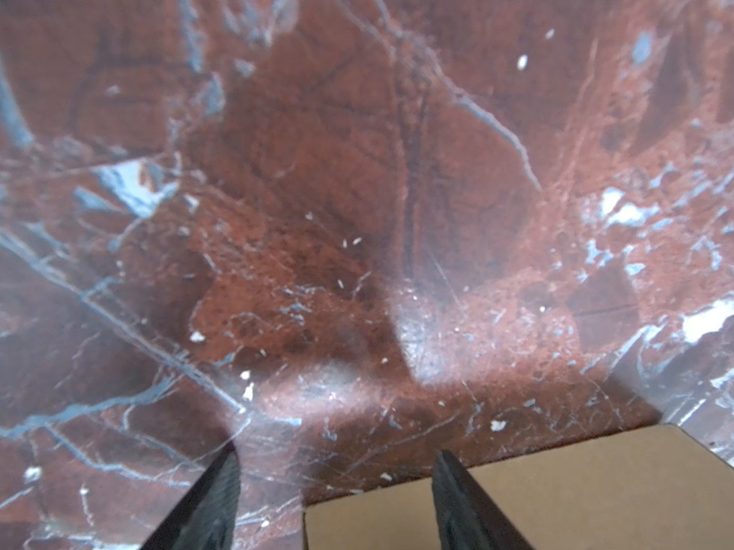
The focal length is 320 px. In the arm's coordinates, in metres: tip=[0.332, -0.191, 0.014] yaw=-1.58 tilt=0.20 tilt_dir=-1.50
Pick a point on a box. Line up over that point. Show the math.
Box: pixel (630, 502)
Where the gripper would land: (327, 448)
Offset right in the image ≈ 0.096 m
Offset up in the image ≈ -0.019 m
Image right, in the arm's axes = (cos(yaw), sin(yaw)) = (cos(-1.58), sin(-1.58)) = (-0.009, -1.000)
Image up, in the arm's axes = (-sin(yaw), cos(yaw)) = (1.000, -0.009)
Move = offset right × image right + offset up × image up = 0.096 × (-0.009, -1.000) + (-0.019) × (1.000, -0.009) = (-0.020, -0.096) m
Goal = tip + move = (0.332, -0.191) + (-0.020, -0.096) = (0.312, -0.287) m
Length of the move = √((-0.020)² + (-0.096)²) = 0.098 m
Lined up before the move (within 0.02 m)? 0.098 ≥ 0.02, so no
